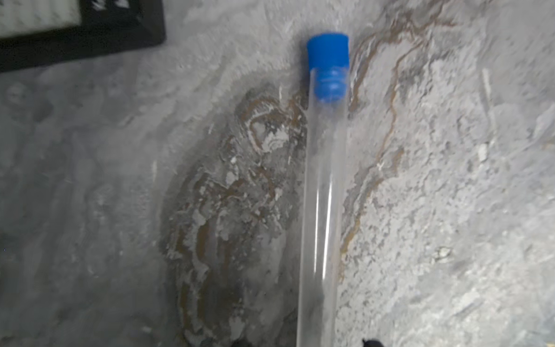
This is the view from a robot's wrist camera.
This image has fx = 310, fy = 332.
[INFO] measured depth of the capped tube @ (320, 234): 12.2 cm
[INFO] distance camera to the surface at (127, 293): 13.4 cm
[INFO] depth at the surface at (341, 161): 12.2 cm
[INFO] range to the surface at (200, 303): 12.9 cm
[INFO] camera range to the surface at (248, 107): 12.9 cm
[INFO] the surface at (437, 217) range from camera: 11.6 cm
